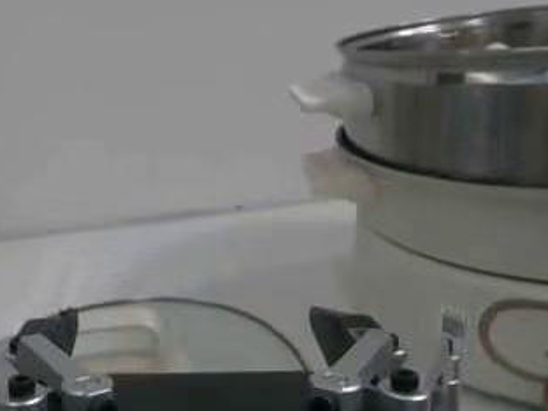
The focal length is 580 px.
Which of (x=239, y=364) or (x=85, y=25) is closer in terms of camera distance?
(x=239, y=364)

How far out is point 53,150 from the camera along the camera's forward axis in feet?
2.260

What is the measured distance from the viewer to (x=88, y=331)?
37.3 cm

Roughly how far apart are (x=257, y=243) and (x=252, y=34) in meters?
0.247

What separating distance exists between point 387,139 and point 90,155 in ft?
1.431

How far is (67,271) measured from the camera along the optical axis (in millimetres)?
608

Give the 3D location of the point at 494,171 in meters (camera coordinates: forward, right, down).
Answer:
(0.335, 0.115, -0.019)

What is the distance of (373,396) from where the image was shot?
0.174 metres

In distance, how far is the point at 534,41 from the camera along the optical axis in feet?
1.795

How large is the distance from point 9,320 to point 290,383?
1.395 ft

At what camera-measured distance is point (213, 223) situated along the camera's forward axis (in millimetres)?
718

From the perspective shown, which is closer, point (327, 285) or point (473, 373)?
point (473, 373)

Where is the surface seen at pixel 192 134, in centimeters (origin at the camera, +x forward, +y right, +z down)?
(71.3, -10.3, -8.9)

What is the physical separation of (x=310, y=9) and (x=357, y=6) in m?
0.056

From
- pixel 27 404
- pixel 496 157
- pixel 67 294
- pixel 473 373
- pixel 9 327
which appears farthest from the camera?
pixel 67 294

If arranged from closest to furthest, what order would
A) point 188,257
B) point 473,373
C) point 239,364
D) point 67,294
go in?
point 473,373, point 239,364, point 67,294, point 188,257

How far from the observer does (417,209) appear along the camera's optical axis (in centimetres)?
38.0

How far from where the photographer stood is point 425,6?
71.2cm

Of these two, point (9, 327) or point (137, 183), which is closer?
point (9, 327)

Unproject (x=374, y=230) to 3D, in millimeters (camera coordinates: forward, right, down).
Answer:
(428, 68, 17)

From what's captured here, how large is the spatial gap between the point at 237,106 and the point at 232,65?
0.163ft

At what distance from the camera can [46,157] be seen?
27.19 inches

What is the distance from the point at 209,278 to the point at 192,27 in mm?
299
